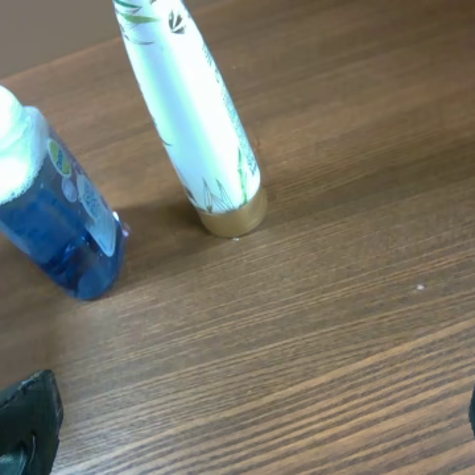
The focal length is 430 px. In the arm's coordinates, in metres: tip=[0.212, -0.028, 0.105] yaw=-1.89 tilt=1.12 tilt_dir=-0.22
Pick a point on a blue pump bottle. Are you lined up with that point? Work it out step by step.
Blue pump bottle: pixel (32, 185)
Where the gripper would land if lowered vertically: below the image
Gap right in the image ≈ -0.134 m
Gap up in the image ≈ 0.122 m
Image right, in the arm's axes = (cos(yaw), sin(yaw)) = (cos(-1.89), sin(-1.89)) = (-0.314, -0.949)
Image up, in the arm's axes = (-sin(yaw), cos(yaw)) = (0.949, -0.314)
Move = gap right * image right + gap up * image up = -0.134 * (-0.314, -0.949) + 0.122 * (0.949, -0.314) = (0.158, 0.089) m
Target = tip + move = (0.212, -0.028) + (0.158, 0.089) = (0.370, 0.061) m
Distance to move = sqrt(0.158^2 + 0.089^2) = 0.181 m
Lined up (within 0.02 m)? 0.181 >= 0.02, so no
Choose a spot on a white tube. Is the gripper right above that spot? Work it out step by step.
White tube: pixel (193, 119)
Where the gripper would land if lowered vertically: below the image
Gap right in the image ≈ -0.049 m
Gap up in the image ≈ 0.147 m
Image right, in the arm's axes = (cos(yaw), sin(yaw)) = (cos(-1.89), sin(-1.89)) = (-0.314, -0.949)
Image up, in the arm's axes = (-sin(yaw), cos(yaw)) = (0.949, -0.314)
Move = gap right * image right + gap up * image up = -0.049 * (-0.314, -0.949) + 0.147 * (0.949, -0.314) = (0.155, 0.000) m
Target = tip + move = (0.212, -0.028) + (0.155, 0.000) = (0.367, -0.028) m
Distance to move = sqrt(0.155^2 + 0.000^2) = 0.155 m
Lined up (within 0.02 m)? 0.155 >= 0.02, so no
